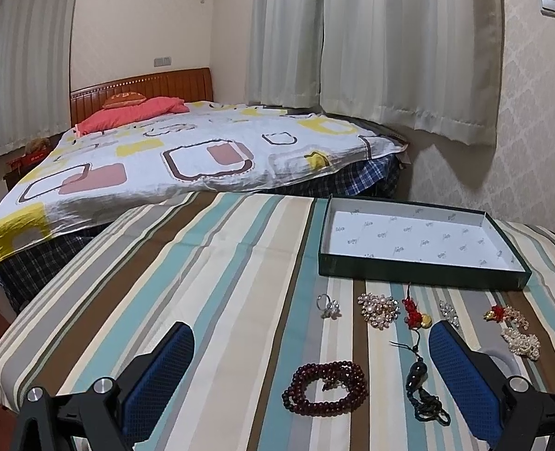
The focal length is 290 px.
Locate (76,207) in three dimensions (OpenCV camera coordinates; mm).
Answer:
(-468, -49, 536)

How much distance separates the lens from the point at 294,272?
0.379 meters

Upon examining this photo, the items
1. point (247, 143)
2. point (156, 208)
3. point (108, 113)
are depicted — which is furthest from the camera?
point (108, 113)

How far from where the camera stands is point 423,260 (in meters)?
0.391

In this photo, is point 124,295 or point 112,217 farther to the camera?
point 112,217

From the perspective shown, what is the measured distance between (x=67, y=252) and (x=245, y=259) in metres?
0.461

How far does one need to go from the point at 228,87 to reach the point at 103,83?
3.885ft

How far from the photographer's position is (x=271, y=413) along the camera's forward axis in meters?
0.203

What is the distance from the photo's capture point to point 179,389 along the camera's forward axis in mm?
222

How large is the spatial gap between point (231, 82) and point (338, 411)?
101.99 inches

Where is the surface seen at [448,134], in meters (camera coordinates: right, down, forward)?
(0.592, -0.336, 0.835)

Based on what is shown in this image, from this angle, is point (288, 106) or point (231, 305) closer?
point (231, 305)

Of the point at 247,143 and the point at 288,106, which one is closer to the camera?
the point at 247,143

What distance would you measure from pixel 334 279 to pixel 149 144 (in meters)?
0.851

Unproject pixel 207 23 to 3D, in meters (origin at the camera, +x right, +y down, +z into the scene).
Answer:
(-0.766, -2.021, 2.266)

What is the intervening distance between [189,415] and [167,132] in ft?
3.777

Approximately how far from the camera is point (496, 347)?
0.759 feet

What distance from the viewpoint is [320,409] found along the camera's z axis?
0.201 meters

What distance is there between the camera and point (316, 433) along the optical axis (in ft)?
0.602

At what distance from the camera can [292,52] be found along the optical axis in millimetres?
1281

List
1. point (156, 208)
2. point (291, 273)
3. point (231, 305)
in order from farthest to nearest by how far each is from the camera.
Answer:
point (156, 208) > point (291, 273) > point (231, 305)

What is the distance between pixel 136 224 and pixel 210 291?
0.274 meters

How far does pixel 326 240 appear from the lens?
44.6 centimetres
